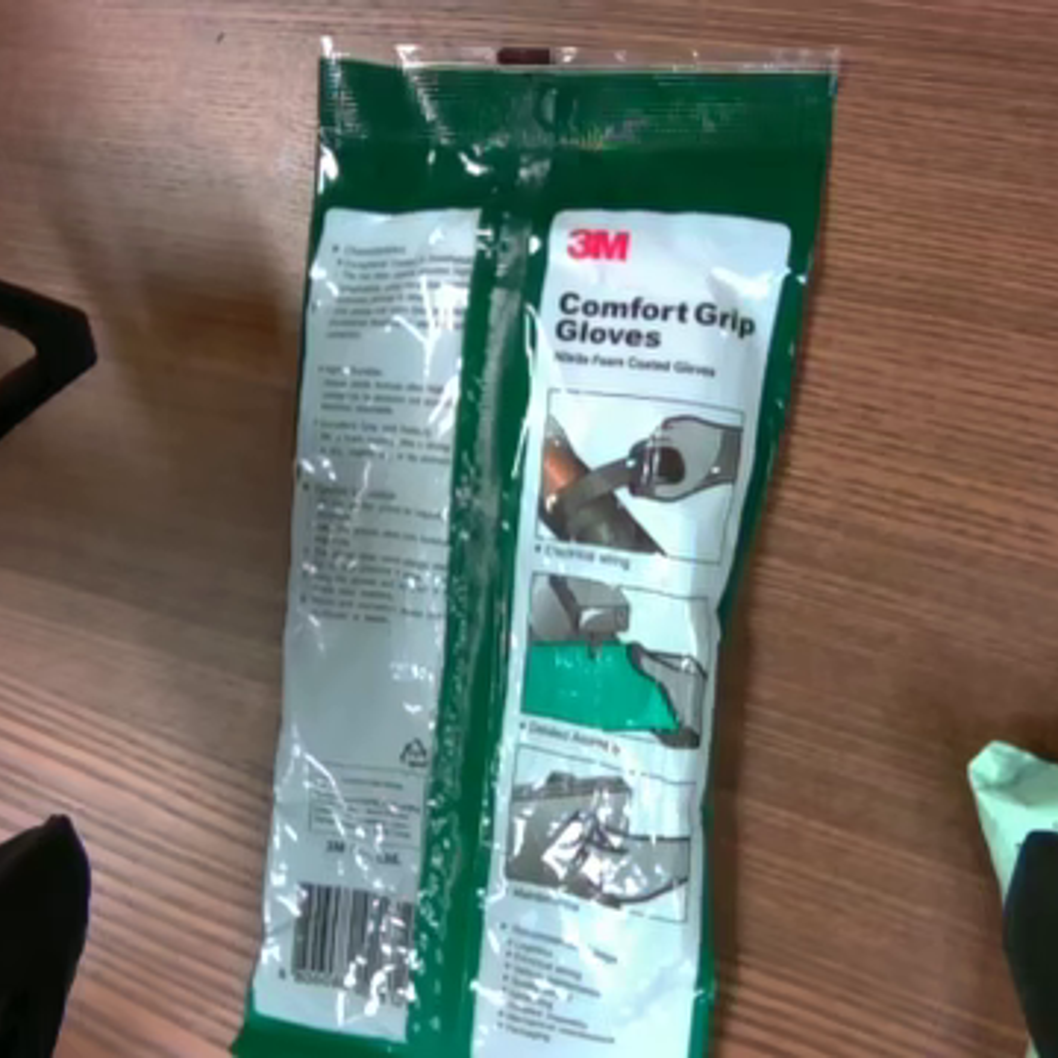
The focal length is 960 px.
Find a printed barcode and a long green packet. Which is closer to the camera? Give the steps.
Printed barcode: pixel (351, 924), depth ≈ 27.5 cm
Long green packet: pixel (571, 192), depth ≈ 24.7 cm
Compare the depths: 24.7 < 27.5
Answer: long green packet
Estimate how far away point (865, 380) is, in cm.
24.1
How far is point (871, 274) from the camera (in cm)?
23.9
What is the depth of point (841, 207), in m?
0.24
